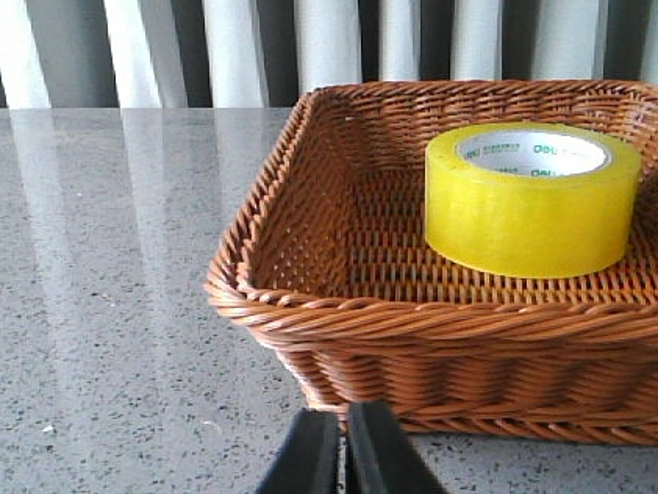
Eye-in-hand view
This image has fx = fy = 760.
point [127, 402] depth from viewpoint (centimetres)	32.7
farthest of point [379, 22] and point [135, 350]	point [379, 22]
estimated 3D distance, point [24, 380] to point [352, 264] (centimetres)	16.9
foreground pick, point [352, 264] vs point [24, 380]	point [24, 380]
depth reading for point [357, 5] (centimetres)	74.5
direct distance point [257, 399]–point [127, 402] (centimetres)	5.5
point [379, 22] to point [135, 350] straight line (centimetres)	49.1
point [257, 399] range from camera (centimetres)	32.3
